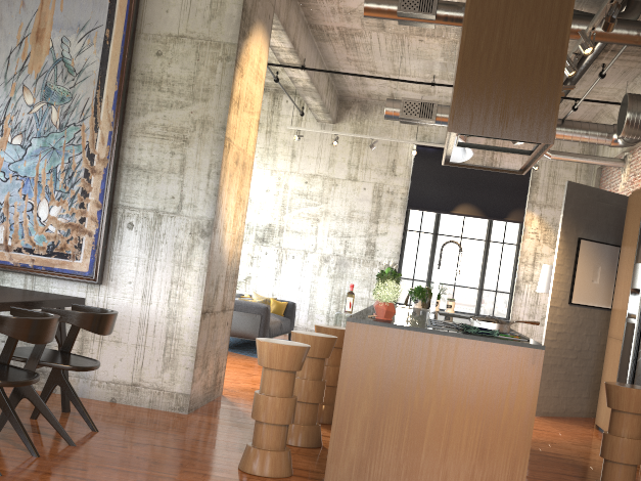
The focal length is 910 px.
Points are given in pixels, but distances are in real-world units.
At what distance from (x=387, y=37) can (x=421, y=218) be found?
592 centimetres

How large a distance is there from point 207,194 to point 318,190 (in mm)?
11222

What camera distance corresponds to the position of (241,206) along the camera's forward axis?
31.9ft

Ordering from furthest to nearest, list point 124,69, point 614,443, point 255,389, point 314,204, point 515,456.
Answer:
point 314,204 > point 255,389 > point 124,69 > point 614,443 > point 515,456

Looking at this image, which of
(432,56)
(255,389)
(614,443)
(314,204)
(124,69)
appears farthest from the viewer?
(314,204)

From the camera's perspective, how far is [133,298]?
28.2ft

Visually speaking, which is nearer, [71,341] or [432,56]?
[71,341]

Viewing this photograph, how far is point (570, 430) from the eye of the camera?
11.0 meters

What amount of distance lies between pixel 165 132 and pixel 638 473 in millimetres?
5606

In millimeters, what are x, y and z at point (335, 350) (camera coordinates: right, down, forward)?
(155, 1112, 9111)

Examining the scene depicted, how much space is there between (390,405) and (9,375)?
8.13 feet

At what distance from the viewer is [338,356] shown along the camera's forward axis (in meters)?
9.13

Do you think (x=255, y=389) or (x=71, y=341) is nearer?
(x=71, y=341)

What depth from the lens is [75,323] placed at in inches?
259

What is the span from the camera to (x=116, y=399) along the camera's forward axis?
8572mm

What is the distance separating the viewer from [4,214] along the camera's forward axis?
870 cm

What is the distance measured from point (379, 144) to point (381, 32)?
5.59 metres

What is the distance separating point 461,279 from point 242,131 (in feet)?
36.0

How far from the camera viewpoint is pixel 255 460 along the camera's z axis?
21.2ft

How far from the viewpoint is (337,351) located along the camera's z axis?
9.12 m

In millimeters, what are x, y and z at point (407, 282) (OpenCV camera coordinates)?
(1873, 920, 19530)

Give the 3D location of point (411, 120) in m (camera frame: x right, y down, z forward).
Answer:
(1.52, -2.00, 15.35)

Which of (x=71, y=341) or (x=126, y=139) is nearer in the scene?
(x=71, y=341)
